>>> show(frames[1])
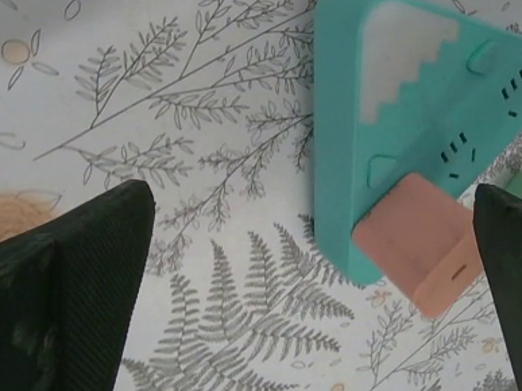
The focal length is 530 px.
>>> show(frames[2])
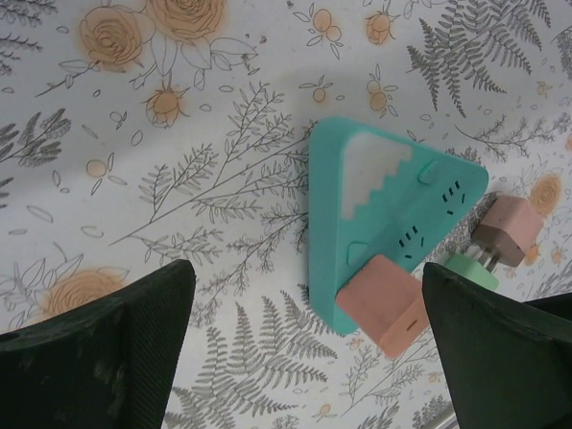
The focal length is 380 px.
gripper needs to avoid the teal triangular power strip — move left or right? left
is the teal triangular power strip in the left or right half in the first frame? right
